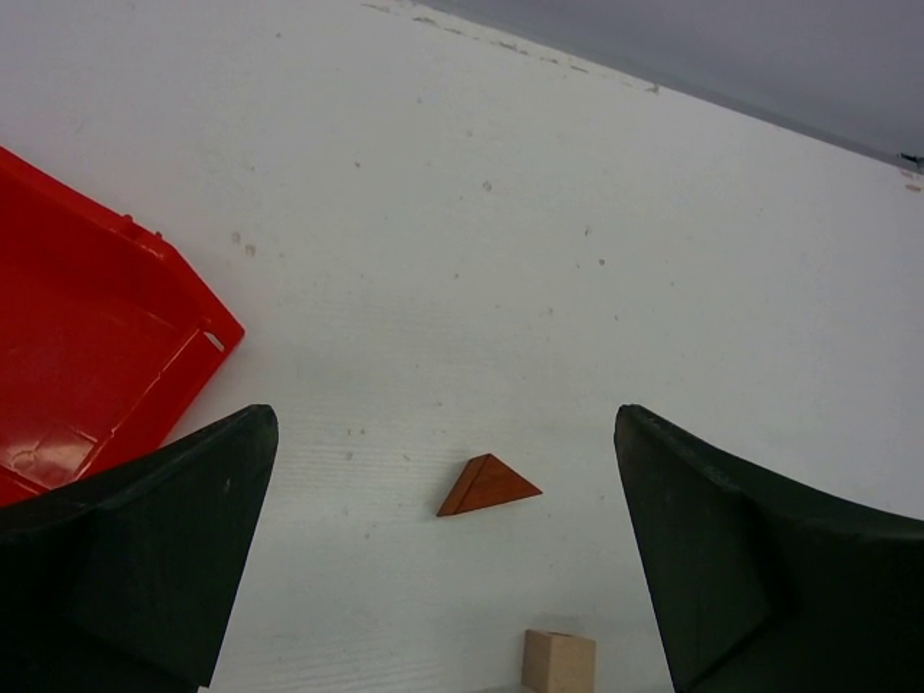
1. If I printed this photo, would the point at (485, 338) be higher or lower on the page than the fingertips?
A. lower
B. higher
B.
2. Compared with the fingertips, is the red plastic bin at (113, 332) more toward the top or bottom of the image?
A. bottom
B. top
B.
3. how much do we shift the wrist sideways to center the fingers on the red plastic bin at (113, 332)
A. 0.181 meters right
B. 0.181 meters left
B.
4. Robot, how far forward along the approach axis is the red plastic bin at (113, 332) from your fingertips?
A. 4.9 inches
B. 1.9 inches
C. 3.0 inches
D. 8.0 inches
A.
